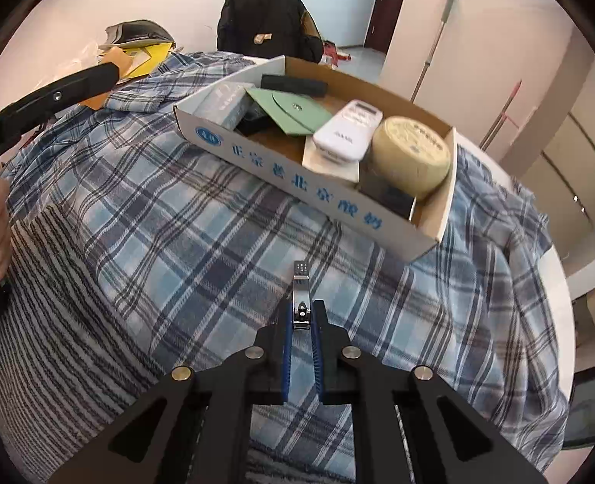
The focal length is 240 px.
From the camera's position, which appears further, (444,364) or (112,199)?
(112,199)

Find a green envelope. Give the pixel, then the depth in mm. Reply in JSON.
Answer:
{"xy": [295, 110], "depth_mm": 187}

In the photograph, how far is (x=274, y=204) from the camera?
176 mm

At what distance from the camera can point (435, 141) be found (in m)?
0.169

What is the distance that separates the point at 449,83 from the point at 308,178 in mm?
1461

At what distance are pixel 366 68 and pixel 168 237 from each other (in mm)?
3213

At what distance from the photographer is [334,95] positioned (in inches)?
10.41

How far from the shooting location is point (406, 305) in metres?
0.148

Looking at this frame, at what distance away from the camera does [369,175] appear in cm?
16.1

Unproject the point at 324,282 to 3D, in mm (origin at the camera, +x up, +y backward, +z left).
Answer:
(-27, -153, -17)

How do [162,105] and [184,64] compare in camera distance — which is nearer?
[162,105]

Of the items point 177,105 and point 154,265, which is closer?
point 154,265

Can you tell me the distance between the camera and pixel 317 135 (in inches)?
6.42

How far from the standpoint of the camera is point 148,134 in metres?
0.215

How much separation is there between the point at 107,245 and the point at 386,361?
0.729 ft

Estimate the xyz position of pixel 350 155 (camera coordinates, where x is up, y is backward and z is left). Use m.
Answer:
(0.062, -0.159, -0.038)

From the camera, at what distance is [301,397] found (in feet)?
0.382

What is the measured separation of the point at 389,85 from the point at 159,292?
1641 millimetres

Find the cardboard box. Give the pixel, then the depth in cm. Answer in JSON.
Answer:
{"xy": [298, 176], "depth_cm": 15.5}
